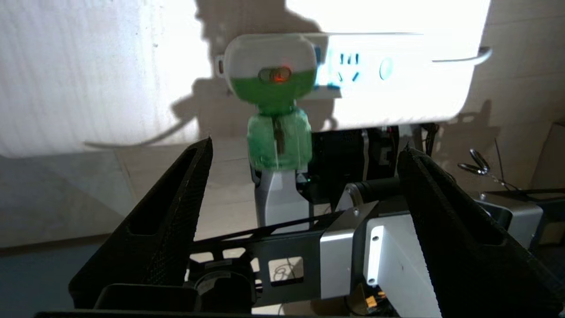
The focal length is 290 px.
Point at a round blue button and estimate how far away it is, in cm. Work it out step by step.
Position in the image: (385, 71)
Opposite edges: (386, 58), (386, 79)
Apparent span = 79 − 58 = 21 px
Actual span ≈ 1.9 cm
Distance = focal length × actual span / apparent span = 290 × 1.9 / 21 = 26.2 cm
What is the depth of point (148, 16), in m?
0.235
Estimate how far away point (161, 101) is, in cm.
26.9
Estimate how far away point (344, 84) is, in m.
0.255
